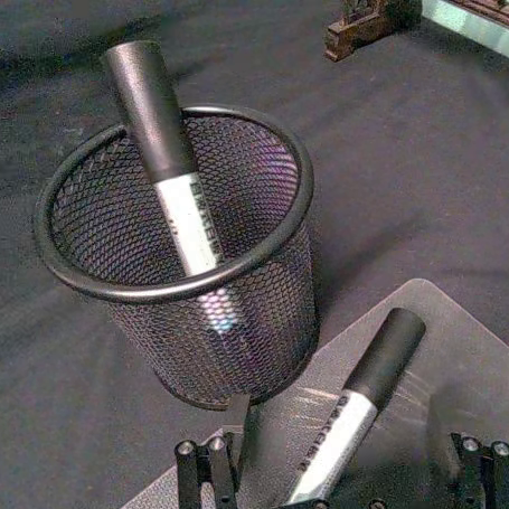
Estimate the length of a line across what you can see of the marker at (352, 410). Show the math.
Actual size ≈ 1.7 cm
Edges: (337, 401), (373, 422)
Apparent size = √((373 - 337)² + (422 - 401)²) = 42 px
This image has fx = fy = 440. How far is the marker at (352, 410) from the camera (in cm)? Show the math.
Depth = focal length × actual size / apparent size = 440 × 1.7 / 42 = 17.8 cm
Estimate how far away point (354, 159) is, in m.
0.29
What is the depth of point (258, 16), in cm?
40.0
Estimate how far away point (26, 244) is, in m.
0.25
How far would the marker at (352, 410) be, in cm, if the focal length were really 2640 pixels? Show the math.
Depth = focal length × actual size / apparent size = 2640 × 1.7 / 42 = 106.9 cm
